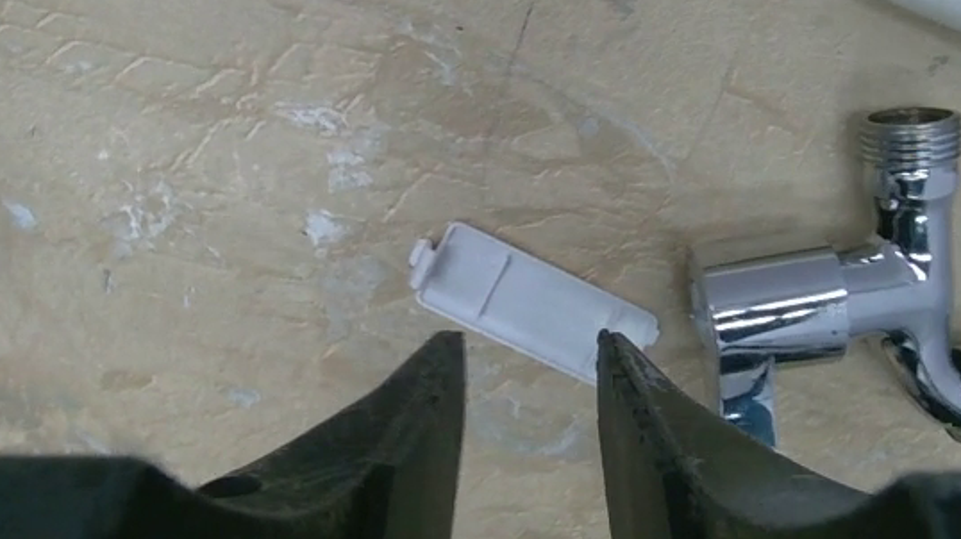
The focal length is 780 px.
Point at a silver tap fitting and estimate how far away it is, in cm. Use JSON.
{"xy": [881, 300], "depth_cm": 16.0}
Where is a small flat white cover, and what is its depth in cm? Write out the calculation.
Position in the image: (536, 300)
Edges: (509, 347), (549, 263)
Span in pixels = √((549 - 509)² + (347 - 263)²) = 93 px
Real span ≈ 2.4 cm
Distance from the camera = focal length · real span / span in pixels = 780 · 2.4 / 93 = 20.1 cm
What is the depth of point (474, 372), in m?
0.20
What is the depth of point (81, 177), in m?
0.19
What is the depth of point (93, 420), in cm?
20.8
